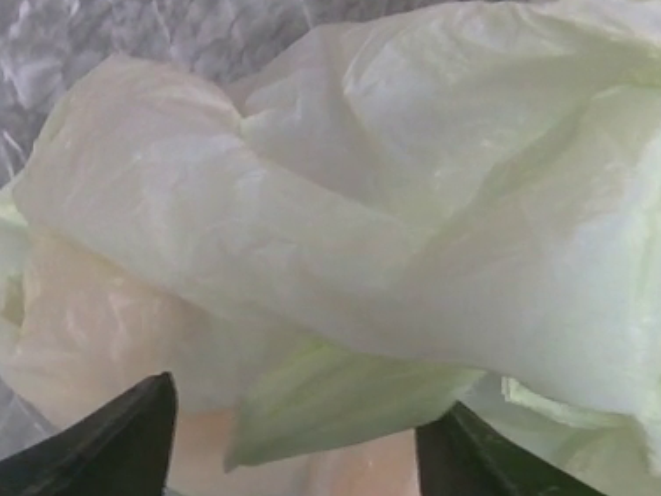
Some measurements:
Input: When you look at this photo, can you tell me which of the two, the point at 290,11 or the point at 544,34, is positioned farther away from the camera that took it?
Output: the point at 290,11
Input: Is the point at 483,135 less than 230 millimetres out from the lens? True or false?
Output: true
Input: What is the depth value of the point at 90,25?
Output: about 308 millimetres
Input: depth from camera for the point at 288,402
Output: about 148 millimetres
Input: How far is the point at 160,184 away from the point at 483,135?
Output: about 80 millimetres
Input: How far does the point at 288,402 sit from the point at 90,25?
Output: about 228 millimetres
